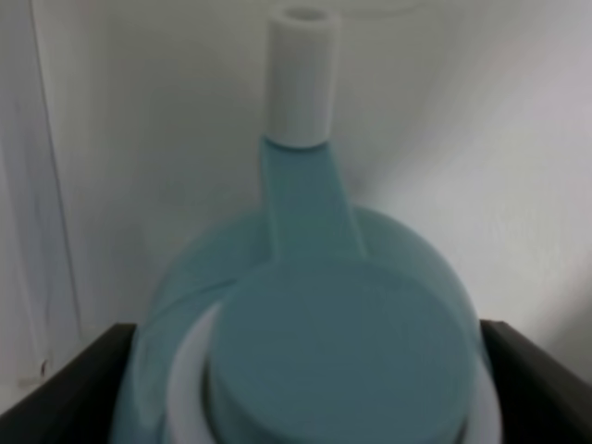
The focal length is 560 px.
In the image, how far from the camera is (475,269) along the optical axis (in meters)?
0.174

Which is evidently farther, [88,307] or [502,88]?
[88,307]

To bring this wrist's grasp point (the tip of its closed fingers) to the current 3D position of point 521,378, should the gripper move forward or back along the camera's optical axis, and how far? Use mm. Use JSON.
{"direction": "back", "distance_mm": 24}

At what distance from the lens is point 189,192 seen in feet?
0.580

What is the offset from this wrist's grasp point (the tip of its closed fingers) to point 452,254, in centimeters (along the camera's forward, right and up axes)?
(5.3, 4.5, 2.0)

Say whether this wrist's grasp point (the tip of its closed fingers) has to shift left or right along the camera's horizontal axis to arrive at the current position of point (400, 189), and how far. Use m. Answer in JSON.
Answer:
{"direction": "right", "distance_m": 0.028}

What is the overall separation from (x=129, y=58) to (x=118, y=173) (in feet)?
0.115

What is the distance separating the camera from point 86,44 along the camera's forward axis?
0.167m

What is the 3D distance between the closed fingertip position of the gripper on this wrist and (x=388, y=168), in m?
0.070

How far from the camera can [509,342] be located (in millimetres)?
104

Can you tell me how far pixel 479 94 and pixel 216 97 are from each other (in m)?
0.075

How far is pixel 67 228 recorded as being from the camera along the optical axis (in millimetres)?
184

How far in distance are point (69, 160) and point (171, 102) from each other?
0.126 feet

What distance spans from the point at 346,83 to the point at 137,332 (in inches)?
3.58

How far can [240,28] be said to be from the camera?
161mm

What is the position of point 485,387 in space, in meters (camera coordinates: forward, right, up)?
(0.108, 0.036, -0.031)

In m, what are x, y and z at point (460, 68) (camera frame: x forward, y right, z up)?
(0.158, 0.045, 0.043)

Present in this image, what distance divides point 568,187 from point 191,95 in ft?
0.370

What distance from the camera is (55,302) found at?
0.600 feet

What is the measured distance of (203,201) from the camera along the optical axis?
0.581 ft

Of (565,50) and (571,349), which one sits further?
(571,349)

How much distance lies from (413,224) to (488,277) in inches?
1.13

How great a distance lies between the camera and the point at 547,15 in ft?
0.499

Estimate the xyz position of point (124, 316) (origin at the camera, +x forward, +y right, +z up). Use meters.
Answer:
(0.192, -0.059, -0.032)
